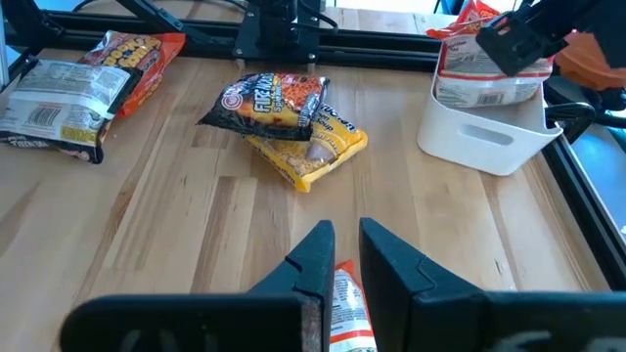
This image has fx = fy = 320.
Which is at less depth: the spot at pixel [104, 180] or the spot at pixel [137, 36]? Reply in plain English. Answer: Of the spot at pixel [104, 180] and the spot at pixel [137, 36], nearest the camera position is the spot at pixel [104, 180].
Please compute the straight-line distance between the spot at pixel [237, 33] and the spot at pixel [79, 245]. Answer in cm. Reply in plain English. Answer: Measured in 3D, the distance from the spot at pixel [237, 33] to the spot at pixel [79, 245] is 37.2 centimetres.
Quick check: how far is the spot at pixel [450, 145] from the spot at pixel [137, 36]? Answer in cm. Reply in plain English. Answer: The straight-line distance between the spot at pixel [450, 145] and the spot at pixel [137, 36] is 44.4 centimetres.
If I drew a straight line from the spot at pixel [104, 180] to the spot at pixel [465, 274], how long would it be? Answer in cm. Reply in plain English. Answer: A string stretched from the spot at pixel [104, 180] to the spot at pixel [465, 274] would measure 39.7 centimetres.
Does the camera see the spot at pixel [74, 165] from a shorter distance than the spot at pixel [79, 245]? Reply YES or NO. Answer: NO
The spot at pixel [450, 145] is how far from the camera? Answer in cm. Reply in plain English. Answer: The range from the camera to the spot at pixel [450, 145] is 37.6 centimetres.
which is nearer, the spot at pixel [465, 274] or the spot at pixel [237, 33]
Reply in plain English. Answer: Between the spot at pixel [465, 274] and the spot at pixel [237, 33], the one closer to the camera is the spot at pixel [465, 274].
